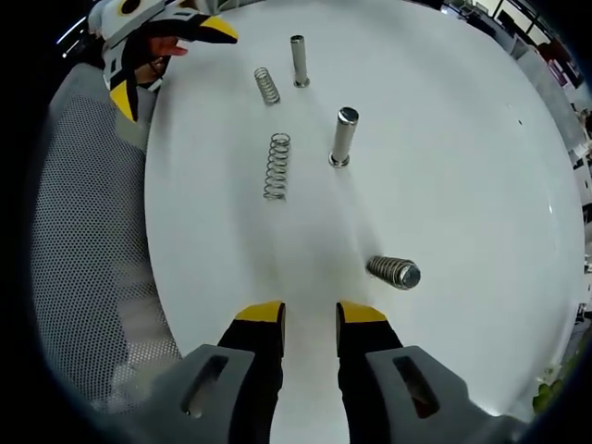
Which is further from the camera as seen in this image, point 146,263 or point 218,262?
point 146,263

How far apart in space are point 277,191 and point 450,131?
7.57 inches

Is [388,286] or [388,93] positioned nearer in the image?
[388,286]

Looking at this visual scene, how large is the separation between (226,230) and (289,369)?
12.6cm

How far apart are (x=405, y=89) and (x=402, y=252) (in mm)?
178

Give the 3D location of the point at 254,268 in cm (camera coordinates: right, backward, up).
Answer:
(-3.7, -14.1, -3.7)

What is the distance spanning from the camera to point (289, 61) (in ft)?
0.580

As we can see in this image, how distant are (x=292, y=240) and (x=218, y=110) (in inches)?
6.11

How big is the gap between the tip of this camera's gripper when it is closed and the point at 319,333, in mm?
26

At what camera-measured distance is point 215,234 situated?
14.7 centimetres

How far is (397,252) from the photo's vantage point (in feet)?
0.446

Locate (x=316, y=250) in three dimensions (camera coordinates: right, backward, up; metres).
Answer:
(0.010, -0.140, -0.023)

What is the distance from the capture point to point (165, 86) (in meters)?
0.192

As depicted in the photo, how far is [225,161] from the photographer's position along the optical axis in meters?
0.157

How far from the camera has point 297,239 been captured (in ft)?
0.467

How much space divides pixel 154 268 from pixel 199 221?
73 mm

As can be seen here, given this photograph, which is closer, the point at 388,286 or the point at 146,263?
the point at 388,286

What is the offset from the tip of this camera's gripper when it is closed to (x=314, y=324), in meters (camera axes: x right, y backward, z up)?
(0.004, -0.005, -0.017)

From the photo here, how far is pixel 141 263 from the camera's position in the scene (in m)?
0.165

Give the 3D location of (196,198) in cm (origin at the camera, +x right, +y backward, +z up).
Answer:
(-9.4, -15.4, 1.8)

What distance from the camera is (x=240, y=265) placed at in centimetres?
14.2

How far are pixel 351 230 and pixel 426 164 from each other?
0.311 feet

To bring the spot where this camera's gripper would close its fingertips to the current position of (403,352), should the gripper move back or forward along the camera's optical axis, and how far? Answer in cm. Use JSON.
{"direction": "back", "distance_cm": 7.3}

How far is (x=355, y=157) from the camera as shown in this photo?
0.150m

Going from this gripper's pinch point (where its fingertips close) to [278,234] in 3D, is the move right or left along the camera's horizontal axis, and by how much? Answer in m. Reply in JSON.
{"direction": "left", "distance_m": 0.022}
